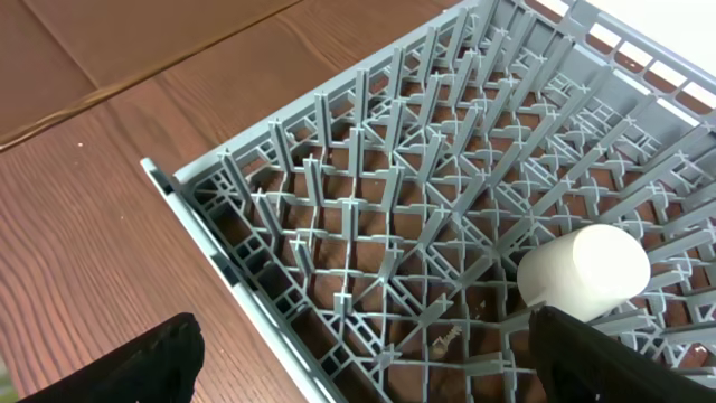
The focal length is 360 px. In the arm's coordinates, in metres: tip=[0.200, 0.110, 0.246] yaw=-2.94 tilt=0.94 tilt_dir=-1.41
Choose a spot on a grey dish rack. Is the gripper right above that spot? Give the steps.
Grey dish rack: pixel (185, 207)
Going straight down, the gripper lands at: (341, 372)
Gap right in the picture ~ -0.127 m
Gap up in the picture ~ 0.111 m
Picture right, in the arm's axes = (cos(yaw), sin(yaw)) = (cos(-2.94), sin(-2.94)) = (-0.980, -0.200)
Picture up, in the arm's axes = (-sin(yaw), cos(yaw)) = (0.200, -0.980)
Move = gap right * picture right + gap up * picture up = -0.127 * (-0.980, -0.200) + 0.111 * (0.200, -0.980) = (0.147, -0.083) m
Goal = tip + move = (0.200, 0.110) + (0.147, -0.083) = (0.347, 0.027) m
Length of the move = sqrt(0.147**2 + (-0.083)**2) = 0.169 m
Lined up (within 0.02 m)? 0.169 >= 0.02, so no
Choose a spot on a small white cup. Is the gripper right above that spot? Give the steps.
Small white cup: pixel (583, 269)
Going straight down, the gripper lands at: (341, 372)
Gap right in the picture ~ 0.174 m
Gap up in the picture ~ 0.068 m
Picture right, in the arm's axes = (cos(yaw), sin(yaw)) = (cos(-2.94), sin(-2.94)) = (-0.980, -0.200)
Picture up, in the arm's axes = (-sin(yaw), cos(yaw)) = (0.200, -0.980)
Move = gap right * picture right + gap up * picture up = 0.174 * (-0.980, -0.200) + 0.068 * (0.200, -0.980) = (-0.157, -0.101) m
Goal = tip + move = (0.200, 0.110) + (-0.157, -0.101) = (0.043, 0.009) m
Length of the move = sqrt((-0.157)**2 + (-0.101)**2) = 0.187 m
Lined up (within 0.02 m)? 0.187 >= 0.02, so no
